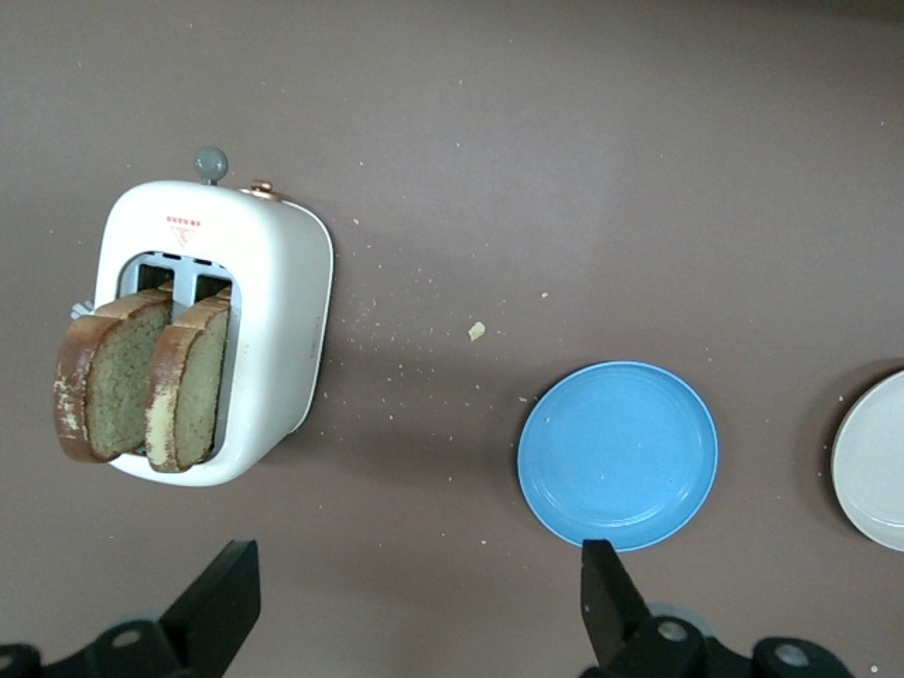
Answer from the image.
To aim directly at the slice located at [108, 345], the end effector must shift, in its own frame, up.
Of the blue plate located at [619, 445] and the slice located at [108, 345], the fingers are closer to the slice.
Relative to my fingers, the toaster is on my left.
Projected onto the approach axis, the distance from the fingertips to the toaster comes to 21.8 centimetres.
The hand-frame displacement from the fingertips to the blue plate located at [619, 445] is 17.4 centimetres right, 7.3 centimetres down and 38.5 centimetres forward.
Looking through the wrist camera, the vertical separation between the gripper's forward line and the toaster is 11.6 centimetres up.
